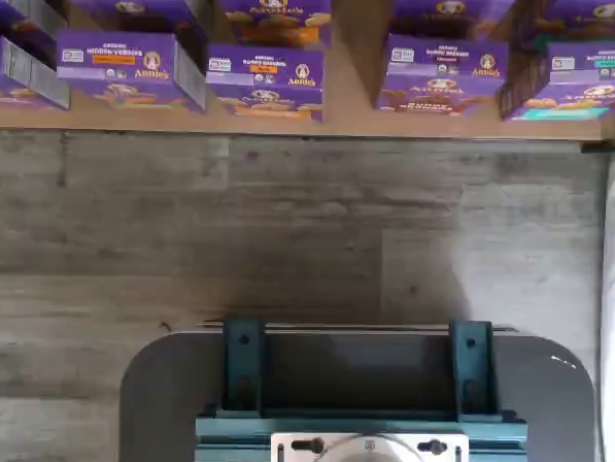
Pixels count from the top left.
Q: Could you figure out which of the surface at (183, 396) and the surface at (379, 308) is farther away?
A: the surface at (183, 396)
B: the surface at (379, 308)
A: B
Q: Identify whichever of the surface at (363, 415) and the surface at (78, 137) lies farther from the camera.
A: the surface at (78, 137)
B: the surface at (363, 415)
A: A
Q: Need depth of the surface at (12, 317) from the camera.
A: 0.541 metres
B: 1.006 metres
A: B
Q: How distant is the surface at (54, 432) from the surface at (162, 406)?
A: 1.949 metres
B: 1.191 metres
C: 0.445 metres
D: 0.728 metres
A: C
